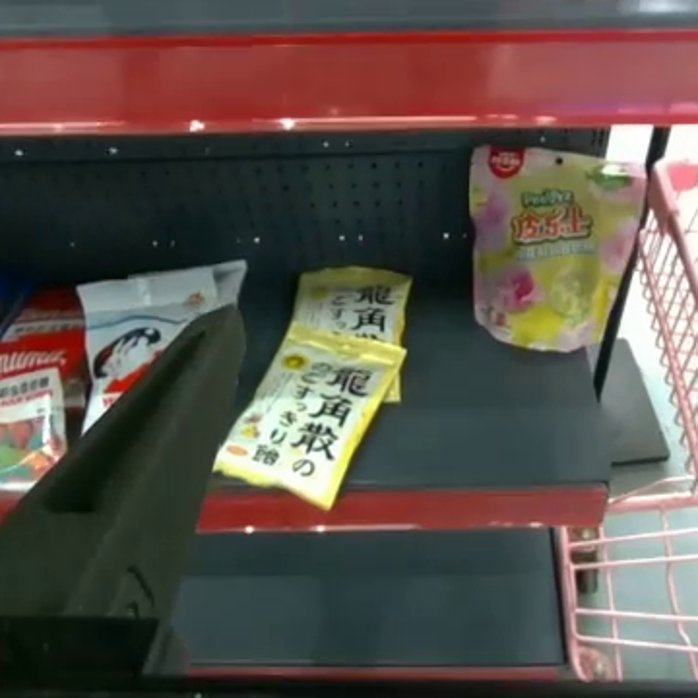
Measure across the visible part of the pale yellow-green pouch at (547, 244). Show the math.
True size ≈ 20.2 cm
Opposite edges: (533, 349), (561, 152)
Apparent size = √((561 - 533)² + (349 - 152)²) = 199 px
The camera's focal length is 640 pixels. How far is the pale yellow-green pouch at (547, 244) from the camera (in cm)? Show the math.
Distance = focal length · true size / apparent size = 640 · 20.2 / 199 = 65.0 cm
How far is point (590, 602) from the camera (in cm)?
93.5
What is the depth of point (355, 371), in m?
0.649
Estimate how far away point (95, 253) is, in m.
0.748
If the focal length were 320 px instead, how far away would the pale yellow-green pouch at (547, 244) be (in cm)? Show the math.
Distance = focal length · true size / apparent size = 320 · 20.2 / 199 = 32.5 cm
